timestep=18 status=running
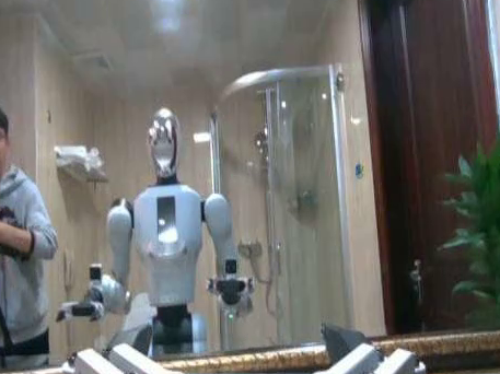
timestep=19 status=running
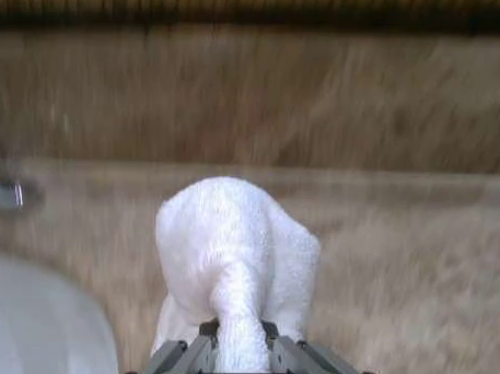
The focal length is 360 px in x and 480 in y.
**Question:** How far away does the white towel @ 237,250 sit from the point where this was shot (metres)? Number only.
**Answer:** 0.20

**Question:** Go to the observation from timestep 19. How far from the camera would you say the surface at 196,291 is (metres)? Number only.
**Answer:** 0.20

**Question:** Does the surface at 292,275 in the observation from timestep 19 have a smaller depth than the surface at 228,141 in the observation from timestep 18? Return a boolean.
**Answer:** True

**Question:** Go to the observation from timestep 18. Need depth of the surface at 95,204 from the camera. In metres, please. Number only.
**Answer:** 2.66

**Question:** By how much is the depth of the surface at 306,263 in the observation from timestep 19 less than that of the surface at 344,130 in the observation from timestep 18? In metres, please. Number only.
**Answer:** 1.86

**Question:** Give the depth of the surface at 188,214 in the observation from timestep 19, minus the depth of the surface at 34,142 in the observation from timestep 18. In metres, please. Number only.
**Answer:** -1.66

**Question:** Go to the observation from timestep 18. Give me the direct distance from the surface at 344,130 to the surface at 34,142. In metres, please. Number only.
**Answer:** 1.73

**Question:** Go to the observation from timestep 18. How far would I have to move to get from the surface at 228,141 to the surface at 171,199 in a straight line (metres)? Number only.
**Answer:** 1.57

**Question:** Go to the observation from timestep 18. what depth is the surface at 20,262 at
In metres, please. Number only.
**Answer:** 1.45

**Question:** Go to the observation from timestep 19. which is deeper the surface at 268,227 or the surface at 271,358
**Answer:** surface at 268,227

